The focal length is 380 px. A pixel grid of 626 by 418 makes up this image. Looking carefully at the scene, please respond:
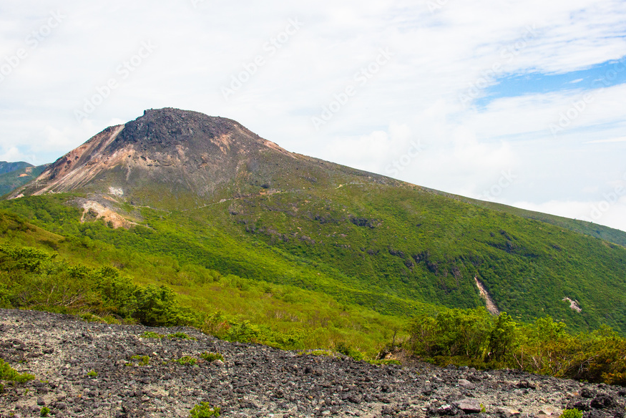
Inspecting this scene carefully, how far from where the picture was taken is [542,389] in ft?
57.0

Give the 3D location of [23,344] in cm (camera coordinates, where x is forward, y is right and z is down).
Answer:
(1750, -1355, 636)

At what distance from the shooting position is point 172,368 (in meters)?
18.0

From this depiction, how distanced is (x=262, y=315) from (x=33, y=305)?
37.1 metres

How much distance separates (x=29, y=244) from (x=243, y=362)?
2468 inches

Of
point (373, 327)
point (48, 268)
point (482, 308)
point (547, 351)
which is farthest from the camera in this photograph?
point (373, 327)

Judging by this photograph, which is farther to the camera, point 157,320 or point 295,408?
point 157,320

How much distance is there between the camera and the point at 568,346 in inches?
887

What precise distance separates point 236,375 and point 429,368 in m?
12.2

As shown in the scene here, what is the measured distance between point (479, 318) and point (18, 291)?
3470 centimetres

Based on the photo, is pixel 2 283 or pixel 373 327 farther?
pixel 373 327

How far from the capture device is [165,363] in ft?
60.5

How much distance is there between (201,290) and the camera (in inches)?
3085

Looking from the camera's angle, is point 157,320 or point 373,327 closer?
point 157,320

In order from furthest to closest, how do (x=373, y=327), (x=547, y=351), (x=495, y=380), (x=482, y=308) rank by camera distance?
(x=373, y=327) > (x=482, y=308) > (x=547, y=351) > (x=495, y=380)

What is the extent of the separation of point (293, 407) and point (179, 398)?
14.5 feet

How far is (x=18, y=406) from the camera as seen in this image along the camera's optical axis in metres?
12.4

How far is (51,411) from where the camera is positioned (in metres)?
12.4

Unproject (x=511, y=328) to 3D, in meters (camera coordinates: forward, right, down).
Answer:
(24.81, 12.71, 7.66)

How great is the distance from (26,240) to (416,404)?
75.9m

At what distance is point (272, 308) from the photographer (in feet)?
245

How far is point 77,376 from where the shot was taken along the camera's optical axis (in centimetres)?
1543

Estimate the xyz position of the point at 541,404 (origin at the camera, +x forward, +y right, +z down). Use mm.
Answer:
(15335, 8998, 7701)
